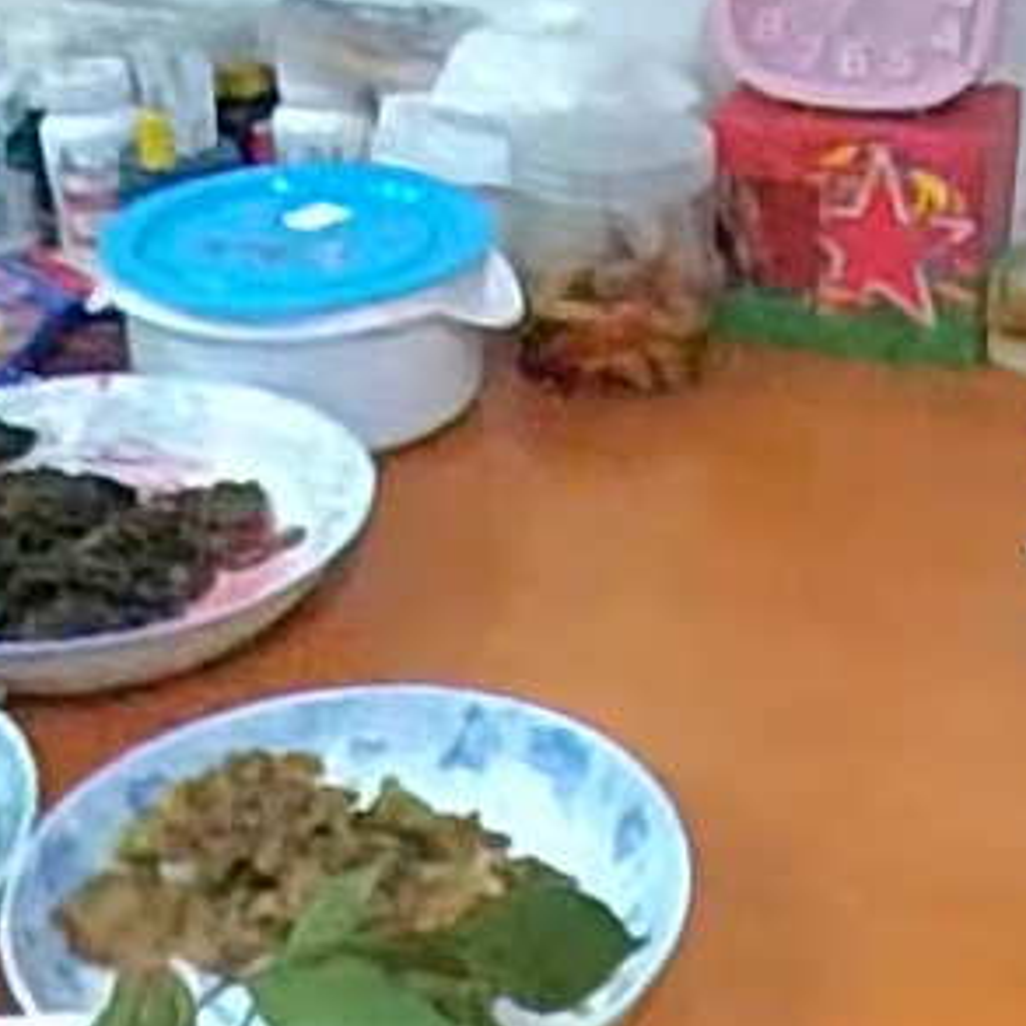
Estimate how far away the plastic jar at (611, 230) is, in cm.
96.4
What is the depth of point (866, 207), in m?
0.923
